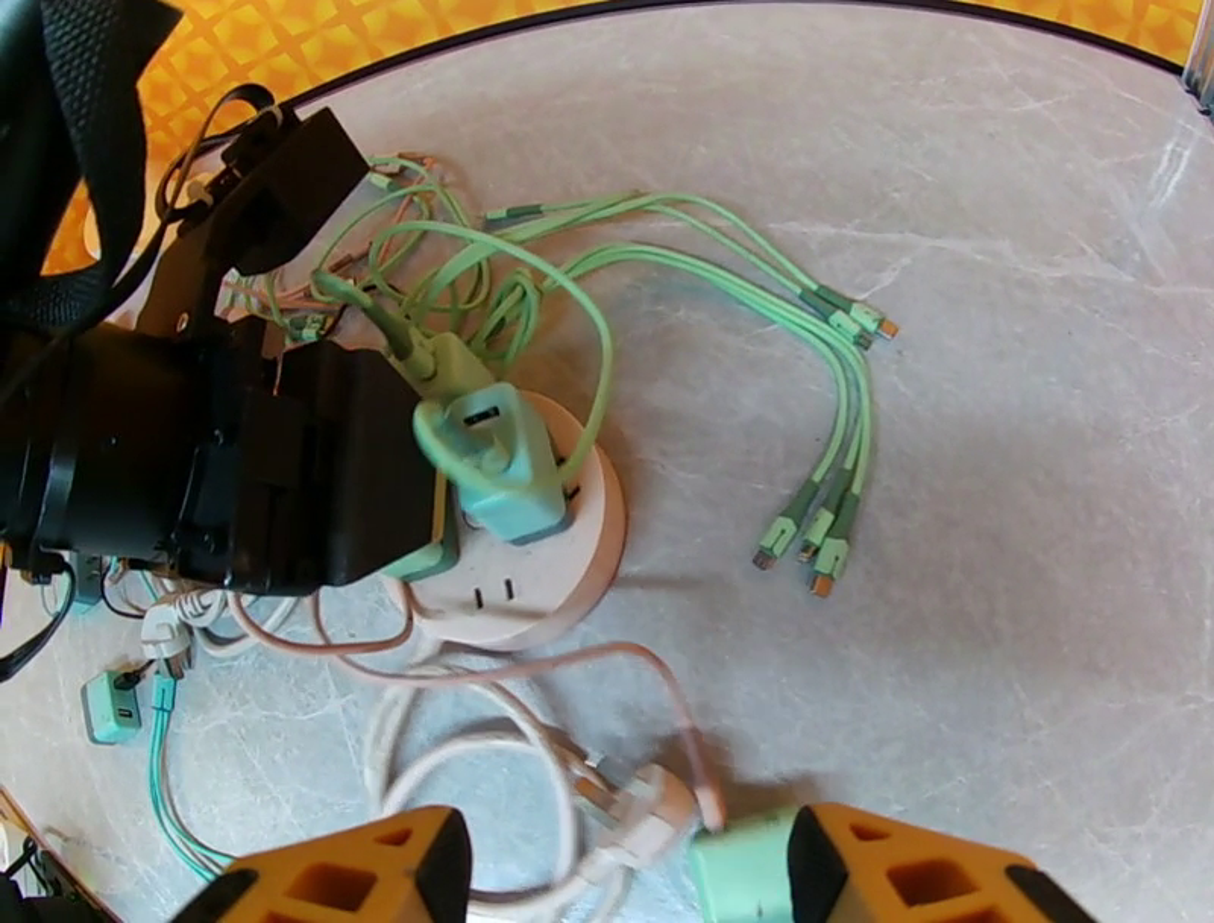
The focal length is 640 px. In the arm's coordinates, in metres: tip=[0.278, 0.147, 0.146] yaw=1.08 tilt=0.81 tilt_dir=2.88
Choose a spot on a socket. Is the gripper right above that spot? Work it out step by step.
Socket: pixel (512, 597)
Spot straight below the gripper: (722, 741)
Gap right in the image ≈ -0.071 m
Gap up in the image ≈ 0.053 m
Image right, in the arm's axes = (cos(yaw), sin(yaw)) = (cos(1.08), sin(1.08)) = (0.471, 0.882)
Image up, in the arm's axes = (-sin(yaw), cos(yaw)) = (-0.882, 0.471)
Move = gap right × image right + gap up × image up = -0.071 × (0.471, 0.882) + 0.053 × (-0.882, 0.471) = (-0.080, -0.038) m
Target = tip + move = (0.278, 0.147) + (-0.080, -0.038) = (0.198, 0.109) m
Length of the move = √((-0.080)² + (-0.038)²) = 0.089 m
Lined up (within 0.02 m)? 0.089 ≥ 0.02, so no
